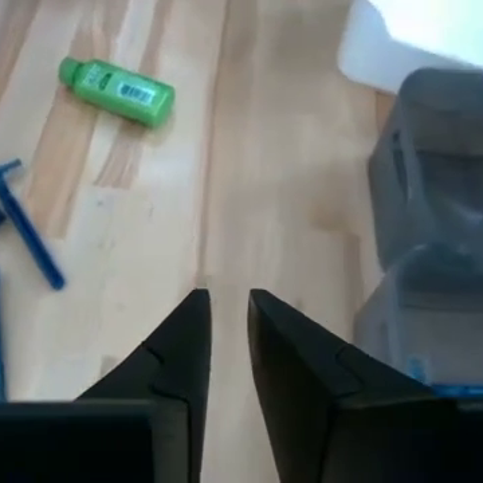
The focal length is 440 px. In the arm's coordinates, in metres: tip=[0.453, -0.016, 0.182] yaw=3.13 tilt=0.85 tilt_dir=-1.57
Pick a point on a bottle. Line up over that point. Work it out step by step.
Bottle: pixel (118, 87)
Where the gripper would land: (215, 409)
Offset right in the image ≈ -0.075 m
Offset up in the image ≈ 0.240 m
Image right, in the arm's axes = (cos(yaw), sin(yaw)) = (cos(3.13), sin(3.13)) = (-1.000, 0.012)
Image up, in the arm's axes = (-sin(yaw), cos(yaw)) = (-0.012, -1.000)
Move = offset right · image right + offset up · image up = -0.075 · (-1.000, 0.012) + 0.240 · (-0.012, -1.000) = (0.072, -0.241) m
Target = tip + move = (0.453, -0.016) + (0.072, -0.241) = (0.525, -0.257) m
Length of the move = √(0.072² + (-0.241)²) = 0.252 m
Lined up to begin with (within 0.02 m)? 0.252 ≥ 0.02, so no
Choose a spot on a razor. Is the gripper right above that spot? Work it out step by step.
Razor: pixel (16, 215)
Where the gripper would land: (215, 409)
Offset right in the image ≈ -0.144 m
Offset up in the image ≈ 0.130 m
Image right, in the arm's axes = (cos(yaw), sin(yaw)) = (cos(3.13), sin(3.13)) = (-1.000, 0.012)
Image up, in the arm's axes = (-sin(yaw), cos(yaw)) = (-0.012, -1.000)
Move = offset right · image right + offset up · image up = -0.144 · (-1.000, 0.012) + 0.130 · (-0.012, -1.000) = (0.142, -0.132) m
Target = tip + move = (0.453, -0.016) + (0.142, -0.132) = (0.595, -0.148) m
Length of the move = √(0.142² + (-0.132)²) = 0.194 m
Lined up (within 0.02 m)? 0.194 ≥ 0.02, so no
